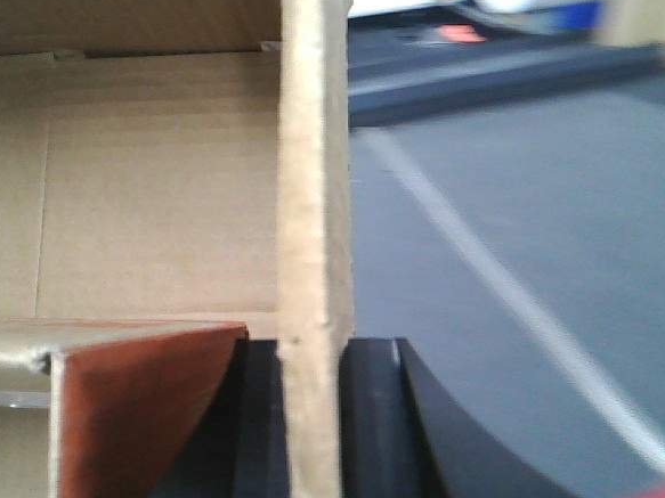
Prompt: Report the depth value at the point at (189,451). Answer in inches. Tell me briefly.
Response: Somewhere near 3.1 inches.

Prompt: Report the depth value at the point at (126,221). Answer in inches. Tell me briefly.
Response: Somewhere near 11.4 inches.

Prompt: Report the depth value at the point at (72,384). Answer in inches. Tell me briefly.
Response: Somewhere near 3.8 inches.

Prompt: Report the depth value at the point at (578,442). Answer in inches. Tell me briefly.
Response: Somewhere near 21.0 inches.

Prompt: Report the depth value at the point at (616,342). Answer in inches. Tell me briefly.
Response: Somewhere near 25.3 inches.

